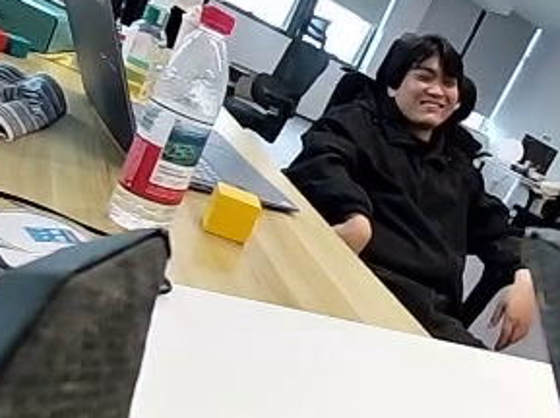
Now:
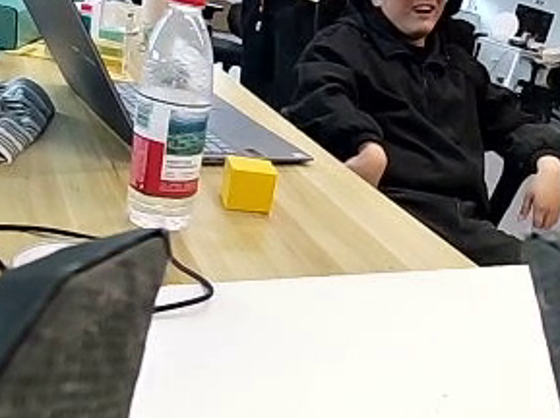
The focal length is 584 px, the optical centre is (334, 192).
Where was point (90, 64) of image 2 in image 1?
[111, 71]
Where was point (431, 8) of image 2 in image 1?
[439, 106]
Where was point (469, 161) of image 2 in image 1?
[451, 257]
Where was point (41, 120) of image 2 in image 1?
[51, 114]
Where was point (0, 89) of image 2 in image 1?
[21, 79]
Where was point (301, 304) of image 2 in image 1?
[253, 325]
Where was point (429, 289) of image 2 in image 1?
[381, 346]
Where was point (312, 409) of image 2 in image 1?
[239, 416]
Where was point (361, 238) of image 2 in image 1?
[327, 290]
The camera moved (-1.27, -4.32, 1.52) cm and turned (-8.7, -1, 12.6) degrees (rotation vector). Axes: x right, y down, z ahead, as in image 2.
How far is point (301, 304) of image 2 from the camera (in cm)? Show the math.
Same point in image 1: (253, 325)
Lens distortion: small
Corrected for the turn = (253, 325) rotated by (8.7, 1, -12.6) degrees = (286, 248)
Shift in y = 248 - 304 = -56 px
Pixels from centre = 248 - 192 = 56 px
Depth = (focal length * move down - pixels from centre * move ahead) / shift = (584 * (-4.32) - 56 * 1.52) / (-56) = (-2522.88 - 85.12) / (-56) = -2608 / (-56) = 46.6 cm
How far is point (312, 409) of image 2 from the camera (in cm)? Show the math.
Same point in image 1: (239, 416)
Lens distortion: small
Corrected for the turn = (239, 416) rotated by (8.7, 1, -12.6) degrees = (293, 333)
Shift in y = 333 - 409 = -76 px
Pixels from centre = 333 - 192 = 141 px
Depth = (focal length * move down - pixels from centre * move ahead) / shift = (584 * (-4.32) - 141 * 1.52) / (-76) = (-2522.88 - 214.32) / (-76) = -2737.2 / (-76) = 36.0 cm
